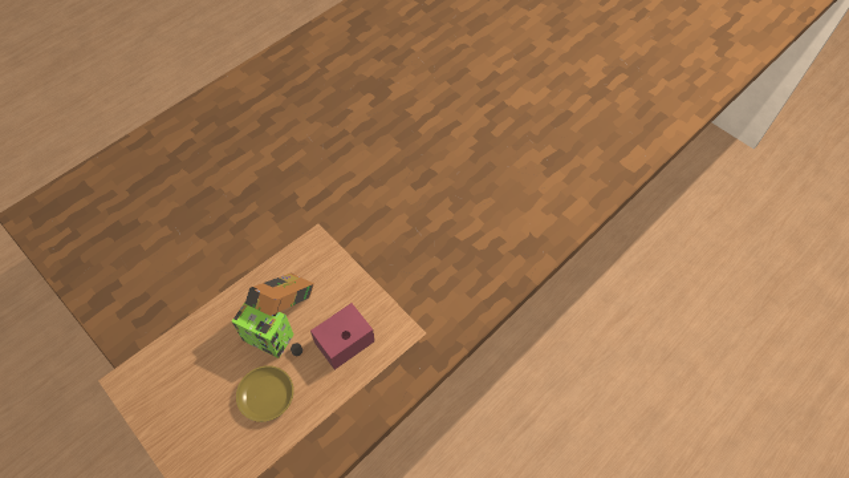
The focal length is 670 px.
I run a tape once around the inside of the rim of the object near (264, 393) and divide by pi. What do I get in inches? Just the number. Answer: 3.1
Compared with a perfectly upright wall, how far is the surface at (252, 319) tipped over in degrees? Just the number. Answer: 90
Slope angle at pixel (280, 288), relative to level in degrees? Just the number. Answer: 48
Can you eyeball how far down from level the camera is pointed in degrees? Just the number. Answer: 59
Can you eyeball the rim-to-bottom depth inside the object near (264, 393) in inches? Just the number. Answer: 0.4
